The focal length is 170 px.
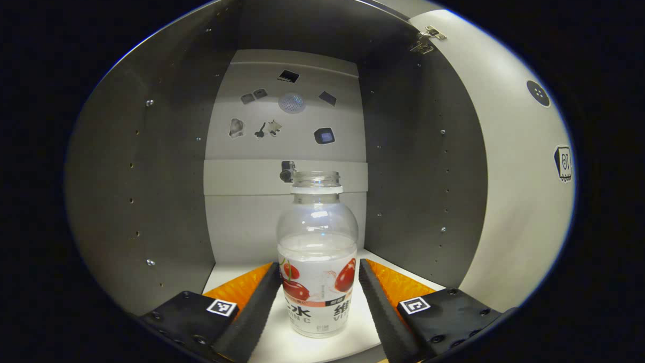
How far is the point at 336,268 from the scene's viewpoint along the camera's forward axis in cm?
10.6

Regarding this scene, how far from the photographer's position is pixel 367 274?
0.377 feet

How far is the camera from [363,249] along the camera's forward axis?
0.386 m

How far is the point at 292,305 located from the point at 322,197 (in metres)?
0.112

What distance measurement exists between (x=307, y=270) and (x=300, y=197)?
2.43 inches

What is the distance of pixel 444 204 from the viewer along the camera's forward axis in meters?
0.200

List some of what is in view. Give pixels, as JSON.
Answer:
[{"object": "white door", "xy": [511, 179]}, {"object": "clear bottle", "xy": [318, 280]}]

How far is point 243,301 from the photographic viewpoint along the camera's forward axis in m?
0.072

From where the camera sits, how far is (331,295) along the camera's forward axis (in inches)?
4.10

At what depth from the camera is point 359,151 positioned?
392 mm

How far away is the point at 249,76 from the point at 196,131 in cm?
21.0

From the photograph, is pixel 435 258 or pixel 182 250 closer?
pixel 182 250

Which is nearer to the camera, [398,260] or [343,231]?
[343,231]

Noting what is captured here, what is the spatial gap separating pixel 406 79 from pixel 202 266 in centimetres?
53.4

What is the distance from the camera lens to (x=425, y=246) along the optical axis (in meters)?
0.222

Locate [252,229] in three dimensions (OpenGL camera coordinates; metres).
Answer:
(-0.134, -0.105, -0.296)

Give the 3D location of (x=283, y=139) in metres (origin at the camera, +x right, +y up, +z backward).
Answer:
(-0.079, 0.099, -0.331)

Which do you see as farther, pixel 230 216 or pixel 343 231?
pixel 230 216
